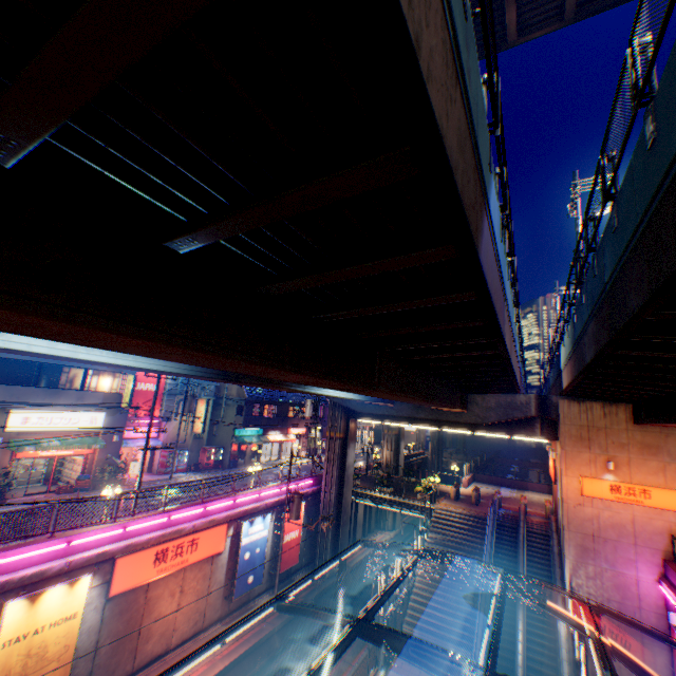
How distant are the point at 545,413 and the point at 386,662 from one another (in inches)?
668

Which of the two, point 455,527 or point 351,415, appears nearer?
point 455,527

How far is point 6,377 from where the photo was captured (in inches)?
821

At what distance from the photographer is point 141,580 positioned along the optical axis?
16.2m

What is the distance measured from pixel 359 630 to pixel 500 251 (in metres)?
11.4

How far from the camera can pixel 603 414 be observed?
65.7 feet

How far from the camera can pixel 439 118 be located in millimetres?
2525

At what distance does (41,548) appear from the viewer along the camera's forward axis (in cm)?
1331

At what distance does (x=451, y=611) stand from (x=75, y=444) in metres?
26.3

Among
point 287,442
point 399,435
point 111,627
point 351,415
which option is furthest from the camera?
point 287,442

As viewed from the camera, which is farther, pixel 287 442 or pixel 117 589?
pixel 287 442

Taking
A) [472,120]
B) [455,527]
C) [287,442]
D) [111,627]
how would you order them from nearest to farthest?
1. [472,120]
2. [111,627]
3. [455,527]
4. [287,442]

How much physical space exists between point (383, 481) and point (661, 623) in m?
18.0

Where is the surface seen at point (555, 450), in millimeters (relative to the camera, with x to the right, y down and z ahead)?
(15774, 8175, 24562)

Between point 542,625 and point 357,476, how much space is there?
1663cm

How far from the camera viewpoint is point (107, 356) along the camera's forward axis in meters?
8.67

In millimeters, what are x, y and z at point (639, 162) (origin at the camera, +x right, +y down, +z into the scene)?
(4747, -2768, 5320)

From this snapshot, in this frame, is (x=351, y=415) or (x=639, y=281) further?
(x=351, y=415)

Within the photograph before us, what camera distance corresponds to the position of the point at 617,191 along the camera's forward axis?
23.0 ft

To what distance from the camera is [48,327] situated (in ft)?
12.3

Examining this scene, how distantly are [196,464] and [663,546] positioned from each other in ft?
114

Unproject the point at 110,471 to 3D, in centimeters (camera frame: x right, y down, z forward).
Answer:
(-1677, 985, 2491)

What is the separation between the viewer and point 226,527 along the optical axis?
2078 centimetres
